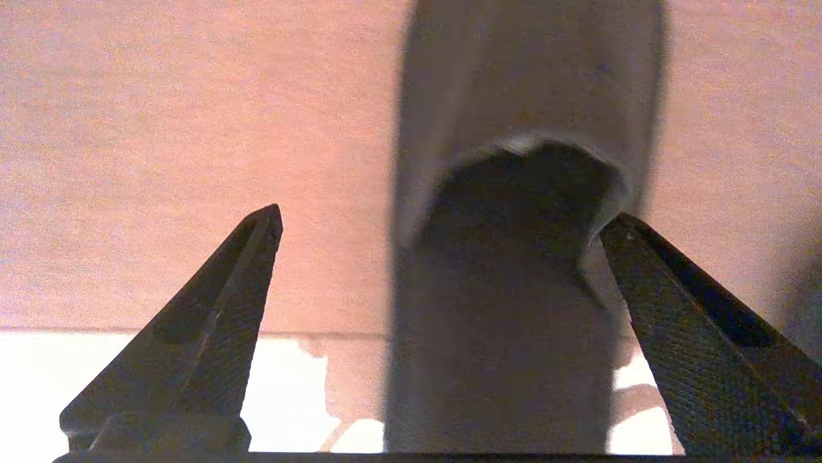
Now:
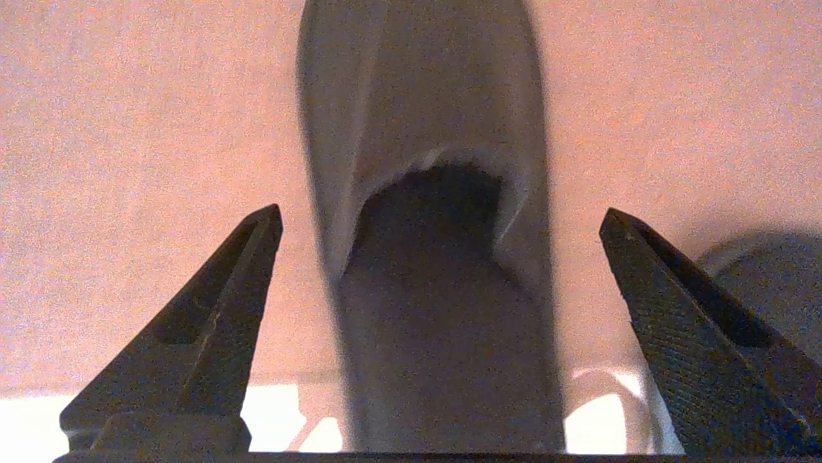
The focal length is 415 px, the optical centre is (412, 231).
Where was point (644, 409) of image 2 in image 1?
hidden
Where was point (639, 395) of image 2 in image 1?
hidden
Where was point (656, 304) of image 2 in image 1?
on the gripper
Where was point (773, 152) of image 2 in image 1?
out of view
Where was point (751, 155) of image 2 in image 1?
out of view
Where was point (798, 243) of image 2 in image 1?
out of view
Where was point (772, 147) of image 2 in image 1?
out of view
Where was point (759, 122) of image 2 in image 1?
out of view
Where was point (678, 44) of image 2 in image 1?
out of view
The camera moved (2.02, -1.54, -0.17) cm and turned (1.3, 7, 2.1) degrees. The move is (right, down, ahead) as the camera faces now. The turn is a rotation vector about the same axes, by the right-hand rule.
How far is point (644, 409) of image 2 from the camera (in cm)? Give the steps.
Match in image 1: hidden, so can't triangulate
Depth ≈ 18.4 cm
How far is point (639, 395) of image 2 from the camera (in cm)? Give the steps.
Match in image 1: hidden, so can't triangulate
Depth ≈ 18.4 cm
